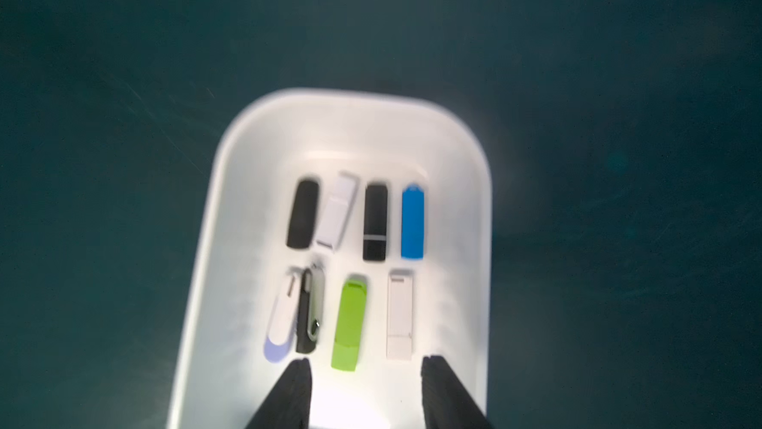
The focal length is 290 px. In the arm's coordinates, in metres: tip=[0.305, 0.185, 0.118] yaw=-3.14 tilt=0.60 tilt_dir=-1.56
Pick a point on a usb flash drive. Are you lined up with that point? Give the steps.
Usb flash drive: at (341, 195)
Where the gripper would land if it went straight down: (361, 314)
Offset right in the image ≈ -0.017 m
Offset up in the image ≈ 0.086 m
Image right, in the arm's axes = (cos(yaw), sin(yaw)) = (cos(-3.14), sin(-3.14)) = (-1.000, -0.002)
Image up, in the arm's axes = (-sin(yaw), cos(yaw)) = (0.002, -1.000)
Move = offset right * image right + offset up * image up = -0.017 * (-1.000, -0.002) + 0.086 * (0.002, -1.000) = (0.017, -0.086) m
Goal = tip + move = (0.305, 0.185) + (0.017, -0.086) = (0.322, 0.099) m
Length of the move = sqrt(0.017^2 + (-0.086)^2) = 0.088 m
Lined up (within 0.02 m)? 0.088 >= 0.02, so no
